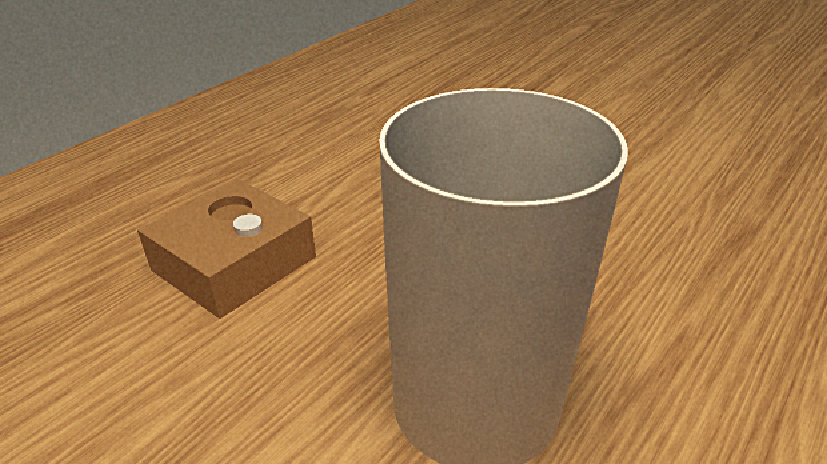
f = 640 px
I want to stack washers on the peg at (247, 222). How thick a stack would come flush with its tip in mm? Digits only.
7
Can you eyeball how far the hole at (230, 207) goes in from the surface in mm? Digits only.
9
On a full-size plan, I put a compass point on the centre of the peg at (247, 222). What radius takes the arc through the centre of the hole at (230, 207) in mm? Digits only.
39
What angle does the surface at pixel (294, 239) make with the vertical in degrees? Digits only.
0
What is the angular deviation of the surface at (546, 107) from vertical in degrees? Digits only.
0
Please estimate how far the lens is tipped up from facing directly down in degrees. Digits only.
55
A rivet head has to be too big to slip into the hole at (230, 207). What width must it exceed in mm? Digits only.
38
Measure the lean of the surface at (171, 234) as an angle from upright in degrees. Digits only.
90
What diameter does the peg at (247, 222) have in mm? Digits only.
23
